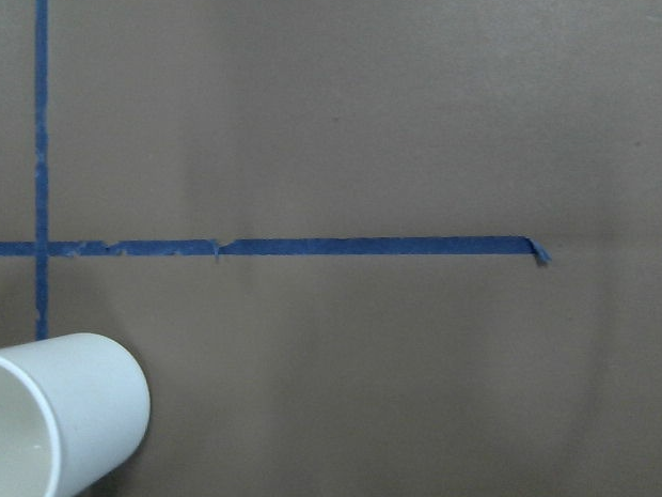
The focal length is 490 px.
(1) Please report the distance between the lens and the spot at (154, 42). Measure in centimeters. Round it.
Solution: ~31 cm.
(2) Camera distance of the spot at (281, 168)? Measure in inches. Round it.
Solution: ~12 in.
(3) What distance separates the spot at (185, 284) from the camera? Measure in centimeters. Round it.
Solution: ~31 cm.
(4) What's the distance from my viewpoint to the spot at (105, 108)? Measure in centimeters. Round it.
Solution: ~32 cm.
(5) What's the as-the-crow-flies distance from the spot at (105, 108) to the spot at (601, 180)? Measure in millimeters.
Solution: ~302 mm.
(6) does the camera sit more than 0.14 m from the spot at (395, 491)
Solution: Yes.
